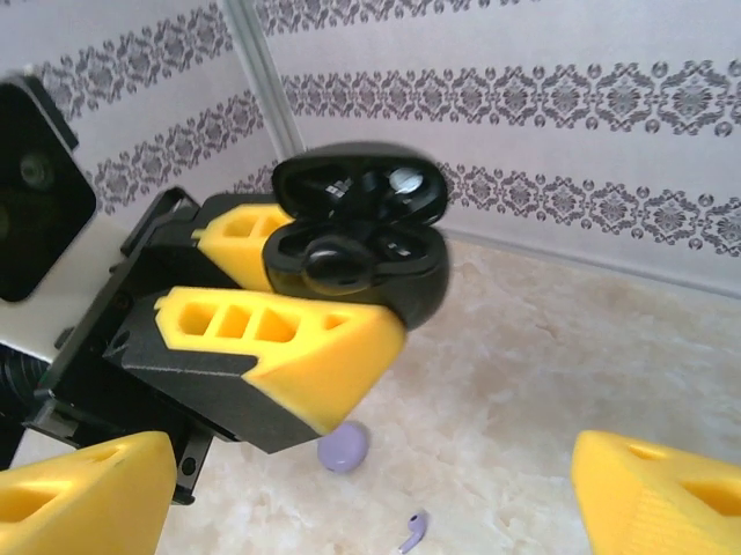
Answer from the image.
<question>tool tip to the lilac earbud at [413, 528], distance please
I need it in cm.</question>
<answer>33.5 centimeters</answer>
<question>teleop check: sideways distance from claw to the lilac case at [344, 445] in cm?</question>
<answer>2.5 centimeters left</answer>
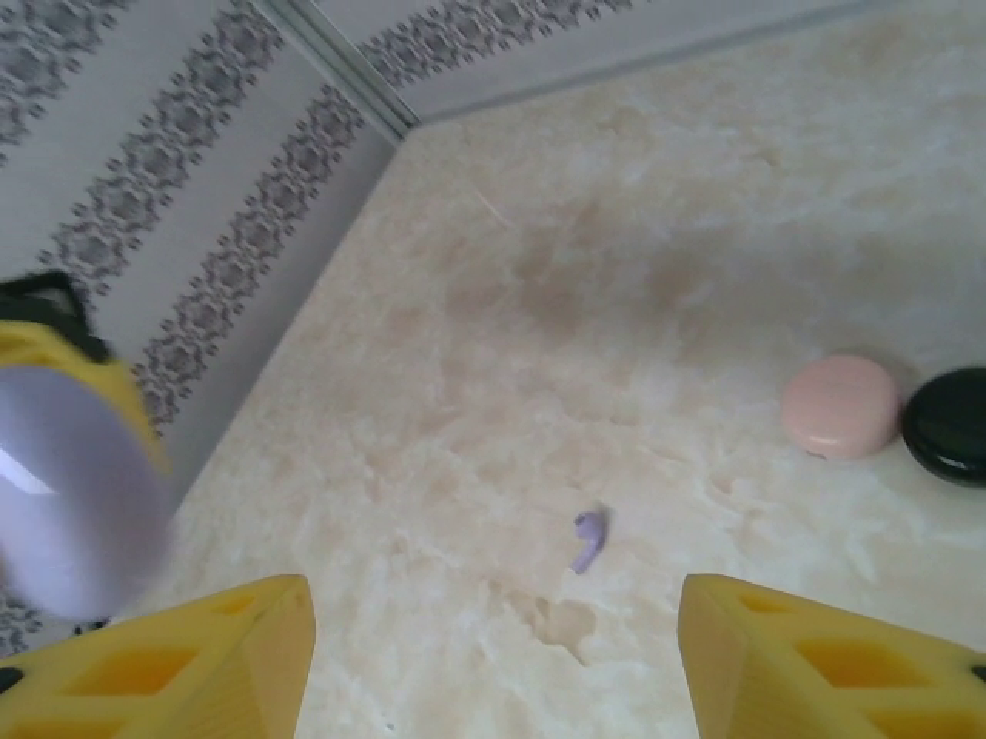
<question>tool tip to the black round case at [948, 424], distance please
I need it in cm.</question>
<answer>22.7 centimeters</answer>
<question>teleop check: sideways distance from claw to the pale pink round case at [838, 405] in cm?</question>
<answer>15.1 centimeters right</answer>
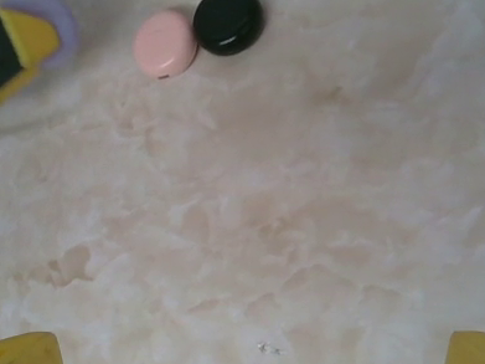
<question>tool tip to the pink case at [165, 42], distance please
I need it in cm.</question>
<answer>27.8 centimeters</answer>
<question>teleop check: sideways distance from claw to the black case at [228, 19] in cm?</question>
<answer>1.4 centimeters left</answer>
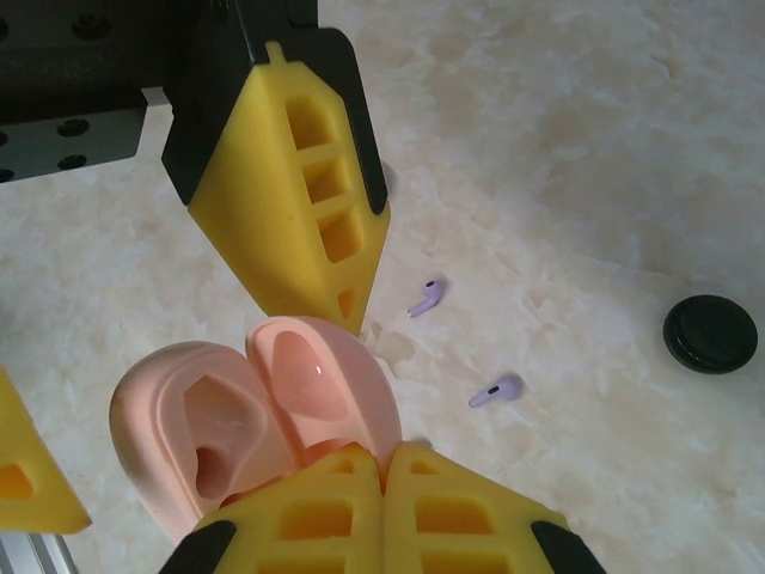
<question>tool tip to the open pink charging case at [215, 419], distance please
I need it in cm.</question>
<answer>3.4 centimeters</answer>
